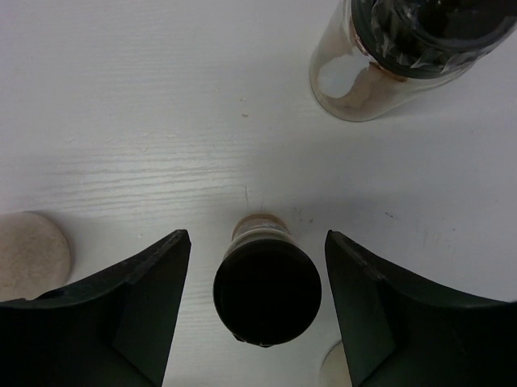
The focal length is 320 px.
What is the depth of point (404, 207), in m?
0.220
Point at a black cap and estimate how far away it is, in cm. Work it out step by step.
Location: (266, 284)
Endpoints: (220, 316), (316, 268)
Span in pixels = √((316 − 220)² + (316 − 268)²) = 107 px
Real span ≈ 3.9 cm
Distance from the camera = focal length × real span / span in pixels = 320 × 3.9 / 107 = 11.7 cm
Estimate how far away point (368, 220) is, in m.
0.220
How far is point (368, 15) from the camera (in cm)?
11.9
